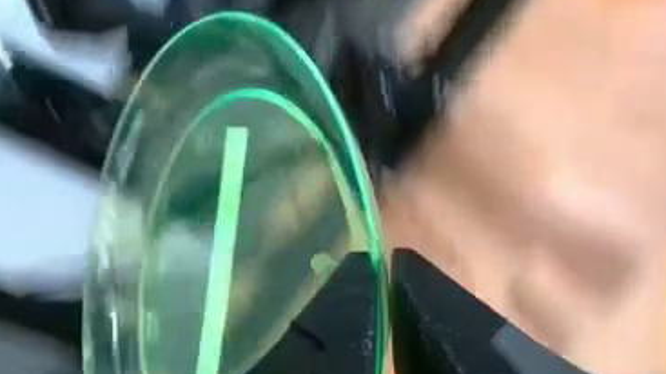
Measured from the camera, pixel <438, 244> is 53.1 centimetres away.
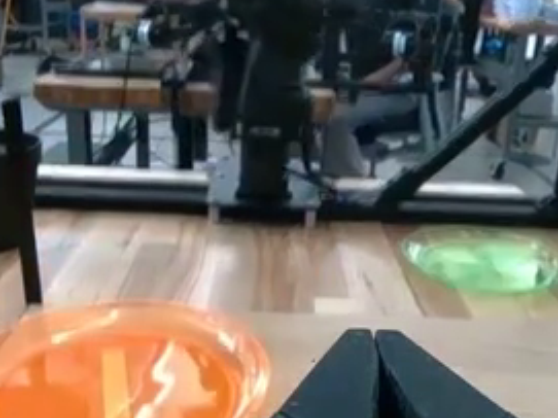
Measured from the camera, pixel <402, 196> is 77.8 centimetres away.
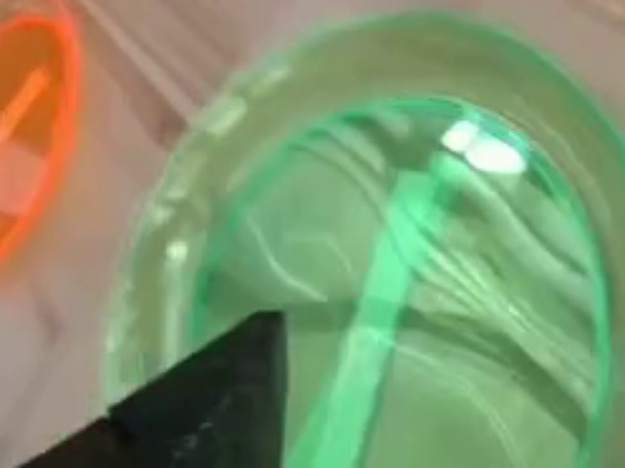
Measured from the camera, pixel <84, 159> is 37.6 centimetres away.
